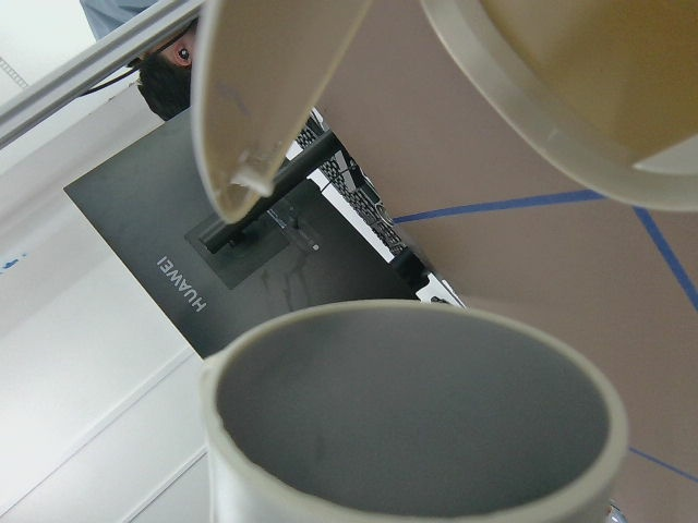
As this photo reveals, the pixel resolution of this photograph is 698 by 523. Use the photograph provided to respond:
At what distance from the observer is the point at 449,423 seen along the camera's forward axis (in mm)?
142

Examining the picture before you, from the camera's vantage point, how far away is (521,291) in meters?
0.589

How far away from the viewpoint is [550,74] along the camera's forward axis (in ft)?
0.566

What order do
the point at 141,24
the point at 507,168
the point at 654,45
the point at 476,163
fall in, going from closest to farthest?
1. the point at 654,45
2. the point at 507,168
3. the point at 476,163
4. the point at 141,24

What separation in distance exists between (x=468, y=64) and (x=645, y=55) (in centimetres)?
5.6

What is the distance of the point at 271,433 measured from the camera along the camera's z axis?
0.133 metres

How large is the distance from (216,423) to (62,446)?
2703 millimetres

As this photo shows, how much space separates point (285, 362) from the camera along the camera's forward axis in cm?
13.7

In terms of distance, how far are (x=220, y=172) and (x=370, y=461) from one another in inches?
3.69

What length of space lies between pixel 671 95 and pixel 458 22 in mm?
72

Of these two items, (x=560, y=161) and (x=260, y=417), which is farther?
(x=560, y=161)

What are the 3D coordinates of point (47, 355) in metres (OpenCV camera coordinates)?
(-1.398, 0.443, 2.322)

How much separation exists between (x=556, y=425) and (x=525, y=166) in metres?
0.329

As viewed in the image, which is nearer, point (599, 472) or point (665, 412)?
point (599, 472)

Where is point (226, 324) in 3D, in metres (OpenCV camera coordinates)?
(-0.190, 0.099, 0.772)

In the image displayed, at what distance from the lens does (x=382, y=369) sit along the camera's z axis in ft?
0.478

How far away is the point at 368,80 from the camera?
1.736ft

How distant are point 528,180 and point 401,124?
16.2 cm

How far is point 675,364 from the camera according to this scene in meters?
0.446

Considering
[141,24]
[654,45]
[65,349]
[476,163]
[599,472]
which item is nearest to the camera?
[599,472]

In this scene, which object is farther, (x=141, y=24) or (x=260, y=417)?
(x=141, y=24)

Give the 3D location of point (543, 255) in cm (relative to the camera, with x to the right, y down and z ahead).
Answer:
(19.0, -0.4, 49.6)

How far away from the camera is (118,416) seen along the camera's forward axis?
2404 mm
